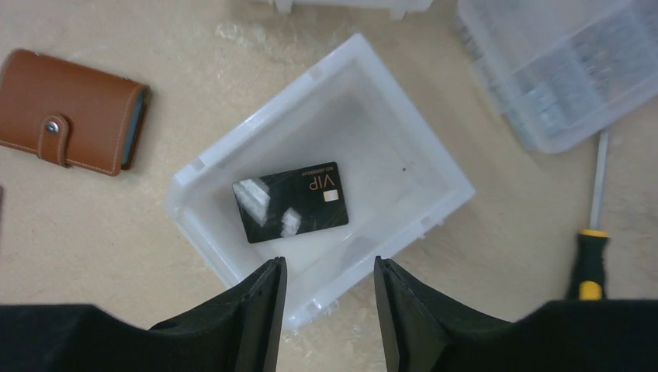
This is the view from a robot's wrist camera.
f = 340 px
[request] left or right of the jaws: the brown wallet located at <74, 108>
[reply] left
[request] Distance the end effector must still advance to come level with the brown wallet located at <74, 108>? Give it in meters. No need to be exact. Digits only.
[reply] 0.14
